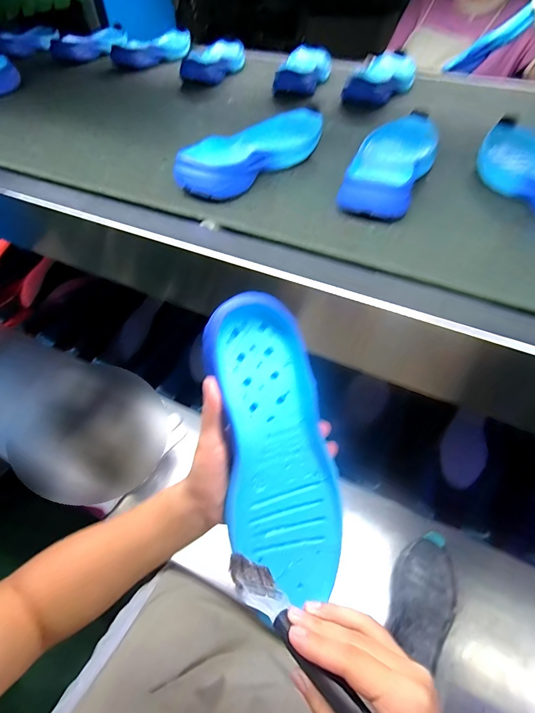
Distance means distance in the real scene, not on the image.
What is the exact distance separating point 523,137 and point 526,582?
633 mm

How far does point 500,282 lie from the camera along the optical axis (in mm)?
346

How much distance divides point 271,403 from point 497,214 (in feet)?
1.187

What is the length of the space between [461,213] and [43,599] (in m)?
0.559

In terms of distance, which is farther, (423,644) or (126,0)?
(126,0)

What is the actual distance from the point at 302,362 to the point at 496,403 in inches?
20.37

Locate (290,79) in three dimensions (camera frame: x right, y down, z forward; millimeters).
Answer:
(43, -517, 668)

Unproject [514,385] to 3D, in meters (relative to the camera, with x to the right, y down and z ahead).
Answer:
(0.426, 0.051, 0.617)

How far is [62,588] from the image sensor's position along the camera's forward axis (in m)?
0.284

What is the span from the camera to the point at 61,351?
0.861 m

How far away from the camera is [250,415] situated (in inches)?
11.60

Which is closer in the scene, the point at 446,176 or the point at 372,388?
the point at 446,176

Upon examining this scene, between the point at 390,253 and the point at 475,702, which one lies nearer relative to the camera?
the point at 390,253

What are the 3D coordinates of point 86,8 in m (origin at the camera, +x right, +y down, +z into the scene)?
(-0.486, -0.932, 0.959)

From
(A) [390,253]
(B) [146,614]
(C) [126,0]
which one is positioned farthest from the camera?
(C) [126,0]

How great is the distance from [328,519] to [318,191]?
0.396 metres

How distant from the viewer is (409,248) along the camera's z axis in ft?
1.250

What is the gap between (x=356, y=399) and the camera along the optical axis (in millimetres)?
682

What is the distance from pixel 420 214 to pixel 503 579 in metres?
0.543

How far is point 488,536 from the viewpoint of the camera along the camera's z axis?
0.601m

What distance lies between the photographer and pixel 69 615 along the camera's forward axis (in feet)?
0.959

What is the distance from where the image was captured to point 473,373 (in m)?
0.656

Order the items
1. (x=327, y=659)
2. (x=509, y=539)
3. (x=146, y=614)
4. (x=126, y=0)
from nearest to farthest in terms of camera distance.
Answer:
(x=327, y=659)
(x=146, y=614)
(x=509, y=539)
(x=126, y=0)
